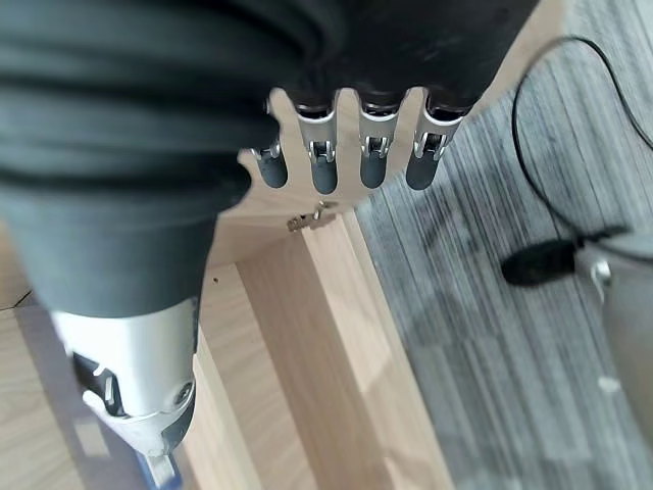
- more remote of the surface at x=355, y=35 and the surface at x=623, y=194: the surface at x=623, y=194
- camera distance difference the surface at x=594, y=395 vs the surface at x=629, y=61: 0.10 m
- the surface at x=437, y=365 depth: 0.70 m
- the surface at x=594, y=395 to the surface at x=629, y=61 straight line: 0.54 m
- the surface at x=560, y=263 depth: 0.54 m
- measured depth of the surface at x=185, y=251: 0.06 m
